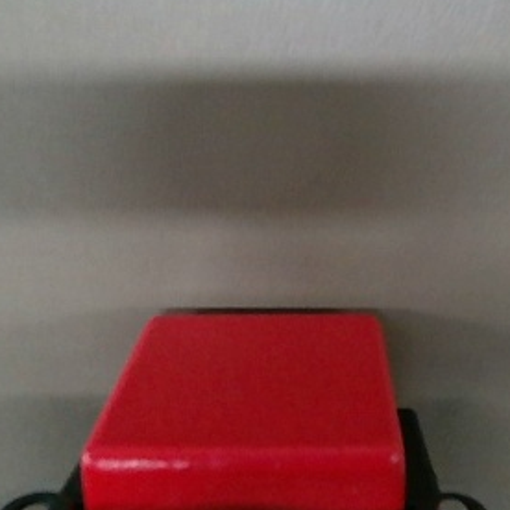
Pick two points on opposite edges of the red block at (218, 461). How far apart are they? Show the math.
Actual span ≈ 4.9 cm
Edges: (82, 461), (401, 461)
Span in the image = 401 − 82 = 319 px
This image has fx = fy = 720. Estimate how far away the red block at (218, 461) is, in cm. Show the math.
Distance = focal length × actual span ÷ span in the image = 720 × 4.9 ÷ 319 = 11.1 cm
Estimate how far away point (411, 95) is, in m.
0.143
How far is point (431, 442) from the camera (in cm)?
16.3
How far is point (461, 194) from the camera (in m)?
0.148
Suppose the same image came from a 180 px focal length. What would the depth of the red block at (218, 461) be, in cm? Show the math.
Distance = focal length × actual span ÷ span in the image = 180 × 4.9 ÷ 319 = 2.8 cm
